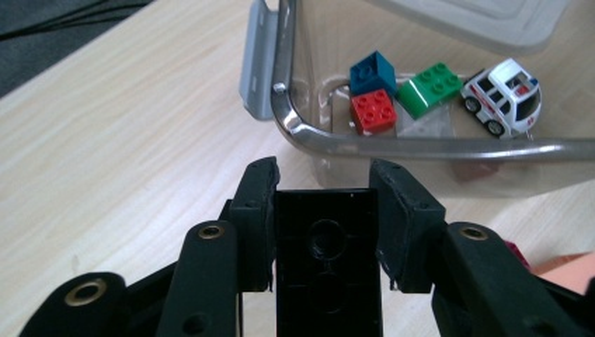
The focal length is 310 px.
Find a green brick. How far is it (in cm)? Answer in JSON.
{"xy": [430, 87], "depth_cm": 27.3}
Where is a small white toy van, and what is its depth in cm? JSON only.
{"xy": [507, 94], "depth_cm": 24.6}
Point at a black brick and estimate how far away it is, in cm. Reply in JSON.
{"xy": [330, 259], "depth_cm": 9.2}
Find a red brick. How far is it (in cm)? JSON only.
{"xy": [375, 111], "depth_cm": 26.9}
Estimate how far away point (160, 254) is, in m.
0.26
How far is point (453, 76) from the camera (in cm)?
27.1
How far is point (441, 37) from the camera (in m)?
0.32
